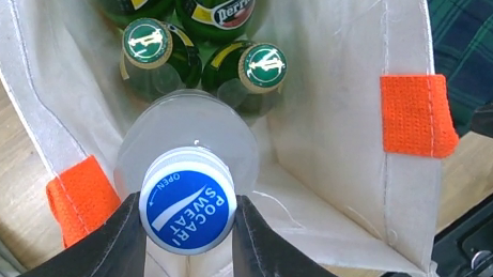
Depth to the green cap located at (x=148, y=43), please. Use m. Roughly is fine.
0.24 m.
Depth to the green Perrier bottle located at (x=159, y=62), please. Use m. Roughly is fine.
0.24 m.
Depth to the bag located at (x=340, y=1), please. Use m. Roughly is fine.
0.24 m.
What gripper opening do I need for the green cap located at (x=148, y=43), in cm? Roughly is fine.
3 cm.
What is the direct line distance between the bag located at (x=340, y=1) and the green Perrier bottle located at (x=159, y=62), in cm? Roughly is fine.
11 cm.
